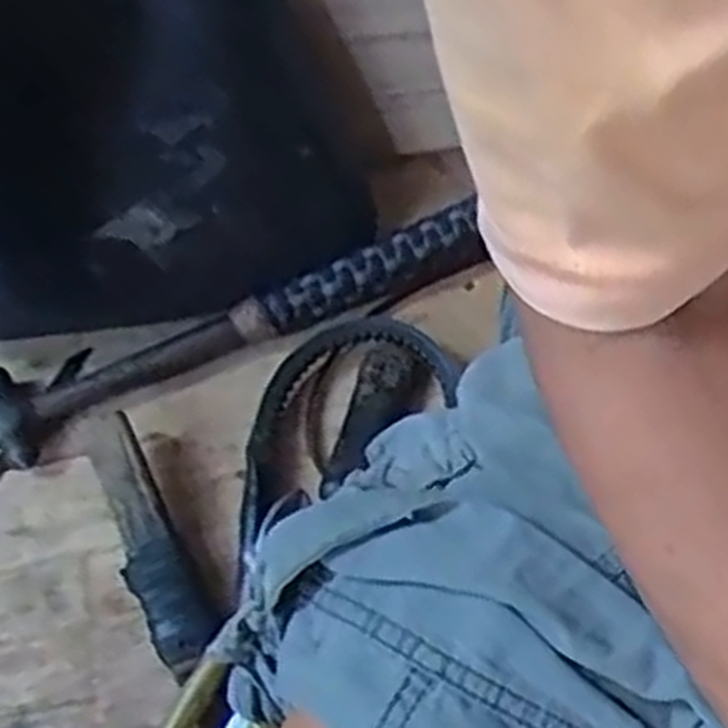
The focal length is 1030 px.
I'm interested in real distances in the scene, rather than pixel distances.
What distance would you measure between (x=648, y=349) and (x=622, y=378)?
0.011 metres

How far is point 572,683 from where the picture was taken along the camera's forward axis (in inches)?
12.94

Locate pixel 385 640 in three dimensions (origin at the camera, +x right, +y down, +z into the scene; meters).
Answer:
(0.008, 0.093, 0.343)

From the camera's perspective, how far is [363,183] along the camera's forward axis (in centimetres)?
56.1

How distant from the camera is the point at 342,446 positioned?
1.624ft

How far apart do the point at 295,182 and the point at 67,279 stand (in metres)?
0.114

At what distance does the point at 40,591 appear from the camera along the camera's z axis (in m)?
0.501

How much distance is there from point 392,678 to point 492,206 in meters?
0.156

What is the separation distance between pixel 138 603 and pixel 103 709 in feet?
0.157

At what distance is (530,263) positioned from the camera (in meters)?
0.282

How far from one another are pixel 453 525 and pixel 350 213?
0.825ft

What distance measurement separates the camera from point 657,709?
0.329 metres

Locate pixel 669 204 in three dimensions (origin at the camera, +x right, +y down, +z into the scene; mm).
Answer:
(75, -39, 251)

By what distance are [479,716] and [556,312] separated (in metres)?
0.136

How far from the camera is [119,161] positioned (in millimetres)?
513

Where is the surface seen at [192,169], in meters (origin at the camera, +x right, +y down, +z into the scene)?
(-0.073, -0.085, 0.511)

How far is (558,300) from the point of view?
282mm

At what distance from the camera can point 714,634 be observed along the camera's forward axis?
28.0 cm
